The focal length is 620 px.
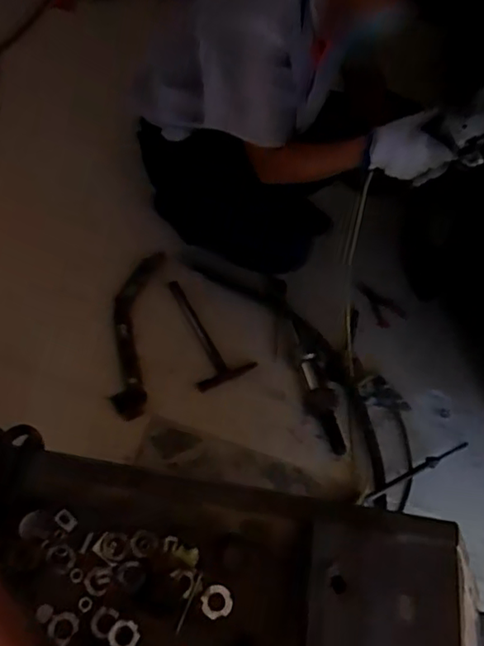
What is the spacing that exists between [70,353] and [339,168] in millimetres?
794

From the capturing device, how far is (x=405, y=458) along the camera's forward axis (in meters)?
1.522

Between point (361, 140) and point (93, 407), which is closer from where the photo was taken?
point (361, 140)

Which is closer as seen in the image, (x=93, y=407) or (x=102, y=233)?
(x=93, y=407)

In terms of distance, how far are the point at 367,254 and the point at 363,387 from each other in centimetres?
33.3

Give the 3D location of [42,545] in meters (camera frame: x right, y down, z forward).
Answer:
(-0.147, 0.164, 0.443)

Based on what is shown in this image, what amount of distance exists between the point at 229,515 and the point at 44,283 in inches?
53.37

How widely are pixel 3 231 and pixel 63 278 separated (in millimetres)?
238

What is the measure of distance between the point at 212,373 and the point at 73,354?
36.3cm

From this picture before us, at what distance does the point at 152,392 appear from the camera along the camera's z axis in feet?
4.877

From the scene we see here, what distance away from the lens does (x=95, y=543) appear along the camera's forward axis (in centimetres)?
44.8

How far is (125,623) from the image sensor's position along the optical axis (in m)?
0.419

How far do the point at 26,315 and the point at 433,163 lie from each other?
108.5cm

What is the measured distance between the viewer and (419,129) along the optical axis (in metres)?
1.324

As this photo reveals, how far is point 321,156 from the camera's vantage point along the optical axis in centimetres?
139.3

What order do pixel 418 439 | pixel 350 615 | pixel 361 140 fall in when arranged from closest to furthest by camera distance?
1. pixel 350 615
2. pixel 361 140
3. pixel 418 439

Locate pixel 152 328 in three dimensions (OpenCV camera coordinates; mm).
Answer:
(-231, 14, 1569)

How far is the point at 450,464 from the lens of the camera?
1471 millimetres

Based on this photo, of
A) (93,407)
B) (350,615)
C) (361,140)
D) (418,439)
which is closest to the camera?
(350,615)

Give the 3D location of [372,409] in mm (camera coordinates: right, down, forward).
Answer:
(326, 219, 1571)

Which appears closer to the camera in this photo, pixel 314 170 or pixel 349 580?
pixel 349 580

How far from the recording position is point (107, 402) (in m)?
1.459

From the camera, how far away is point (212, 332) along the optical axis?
1577 millimetres
